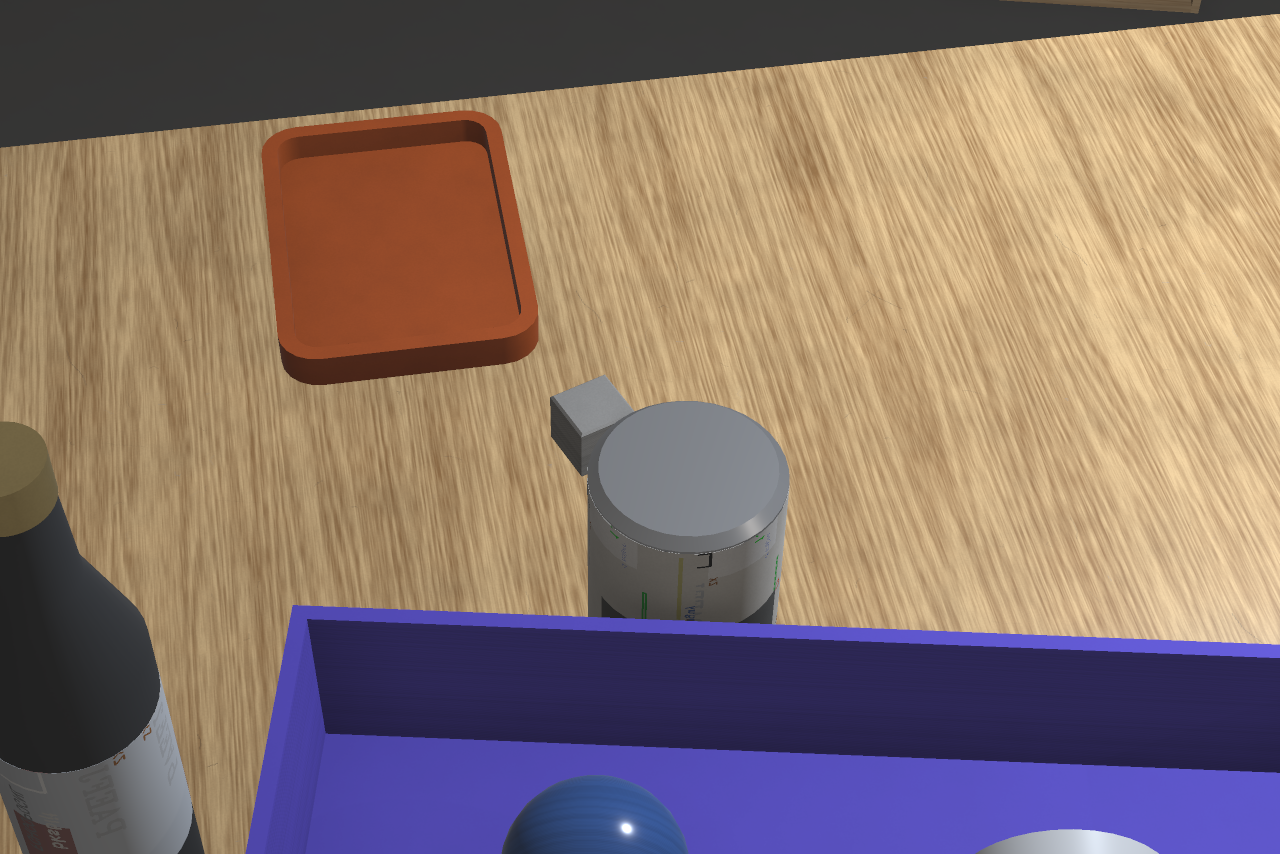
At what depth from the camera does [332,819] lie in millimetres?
802

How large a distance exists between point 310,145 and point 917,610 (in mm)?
391

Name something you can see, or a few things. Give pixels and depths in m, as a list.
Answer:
- tray (396, 248): 1.018 m
- block (585, 418): 0.912 m

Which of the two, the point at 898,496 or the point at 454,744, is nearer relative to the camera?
the point at 454,744

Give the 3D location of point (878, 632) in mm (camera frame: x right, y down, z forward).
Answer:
(86, 74, 775)

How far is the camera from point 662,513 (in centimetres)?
76.7

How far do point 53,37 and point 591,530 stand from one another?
1.814 metres

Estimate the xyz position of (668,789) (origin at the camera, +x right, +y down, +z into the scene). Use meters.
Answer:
(0.011, 0.137, 0.813)

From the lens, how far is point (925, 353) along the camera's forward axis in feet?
3.212

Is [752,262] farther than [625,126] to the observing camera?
No

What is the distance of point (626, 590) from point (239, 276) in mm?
314

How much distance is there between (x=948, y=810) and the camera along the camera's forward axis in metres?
0.809

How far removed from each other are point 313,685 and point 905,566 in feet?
0.834

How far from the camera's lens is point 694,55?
241.3cm

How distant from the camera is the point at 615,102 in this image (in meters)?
1.099

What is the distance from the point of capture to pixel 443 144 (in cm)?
107.0

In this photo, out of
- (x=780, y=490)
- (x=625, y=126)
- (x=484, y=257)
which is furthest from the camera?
(x=625, y=126)

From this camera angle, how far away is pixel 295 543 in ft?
2.946
